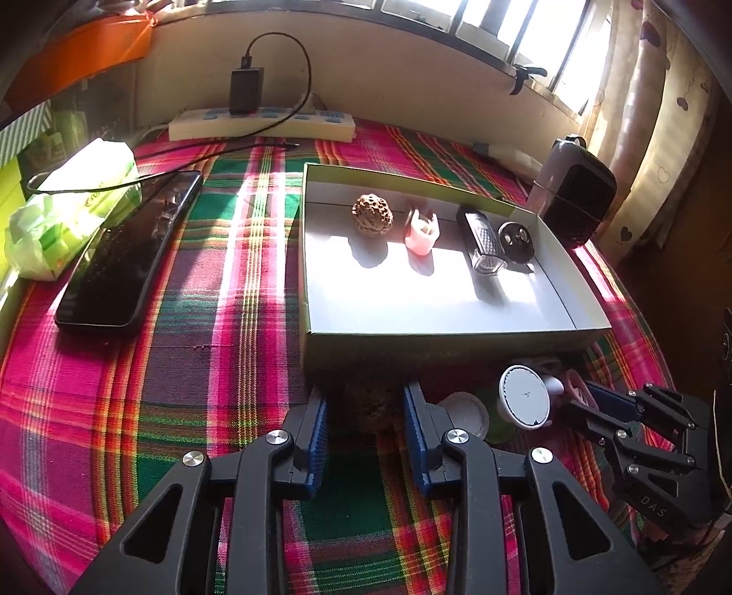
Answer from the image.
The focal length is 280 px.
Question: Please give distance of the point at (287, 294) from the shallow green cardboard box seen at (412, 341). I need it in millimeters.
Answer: Around 79 millimeters

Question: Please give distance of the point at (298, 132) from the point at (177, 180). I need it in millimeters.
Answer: Around 180 millimeters

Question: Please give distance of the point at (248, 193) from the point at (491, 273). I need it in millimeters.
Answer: Around 211 millimeters

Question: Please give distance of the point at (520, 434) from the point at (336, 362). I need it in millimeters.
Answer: Around 117 millimeters

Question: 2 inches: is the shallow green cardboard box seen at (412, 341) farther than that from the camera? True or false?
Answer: True

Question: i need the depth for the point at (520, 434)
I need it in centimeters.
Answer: Around 13.6 centimeters

